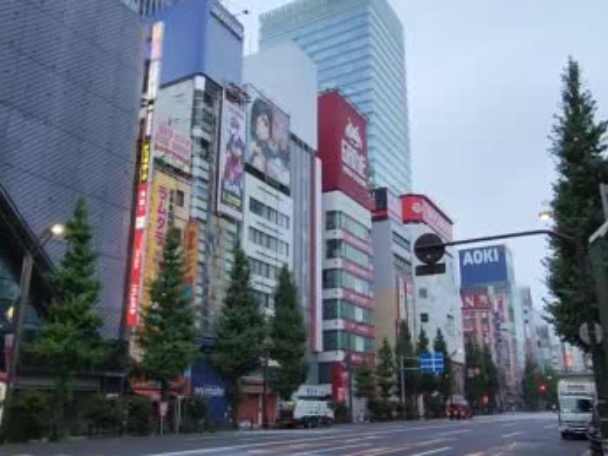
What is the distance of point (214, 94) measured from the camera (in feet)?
163

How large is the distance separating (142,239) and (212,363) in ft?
32.7

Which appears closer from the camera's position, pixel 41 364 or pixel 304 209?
pixel 41 364

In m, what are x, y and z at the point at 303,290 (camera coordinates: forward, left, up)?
(59.19, 0.03, -6.74)

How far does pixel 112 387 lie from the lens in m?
35.4

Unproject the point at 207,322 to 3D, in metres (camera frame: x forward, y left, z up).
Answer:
(44.19, 7.60, -7.53)

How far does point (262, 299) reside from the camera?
5241 cm

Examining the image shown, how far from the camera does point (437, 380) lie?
69.1m

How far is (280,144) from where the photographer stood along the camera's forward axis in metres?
58.5

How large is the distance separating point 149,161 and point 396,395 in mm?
42561

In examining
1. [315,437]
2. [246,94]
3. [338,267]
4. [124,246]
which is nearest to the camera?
[315,437]

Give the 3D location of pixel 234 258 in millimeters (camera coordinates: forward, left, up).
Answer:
(44671, 5545, -2501)

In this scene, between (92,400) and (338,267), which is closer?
(92,400)

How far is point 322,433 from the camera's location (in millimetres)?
32302

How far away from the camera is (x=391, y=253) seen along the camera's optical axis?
259ft

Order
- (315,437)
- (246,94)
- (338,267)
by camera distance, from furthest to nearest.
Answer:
(338,267), (246,94), (315,437)

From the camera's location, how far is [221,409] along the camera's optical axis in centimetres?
4450

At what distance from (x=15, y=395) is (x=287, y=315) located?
22781 millimetres

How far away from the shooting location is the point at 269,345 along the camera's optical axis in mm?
41418

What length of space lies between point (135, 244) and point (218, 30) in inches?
949

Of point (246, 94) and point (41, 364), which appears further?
point (246, 94)

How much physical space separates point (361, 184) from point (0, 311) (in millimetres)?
50306

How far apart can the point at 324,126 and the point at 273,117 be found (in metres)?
16.2
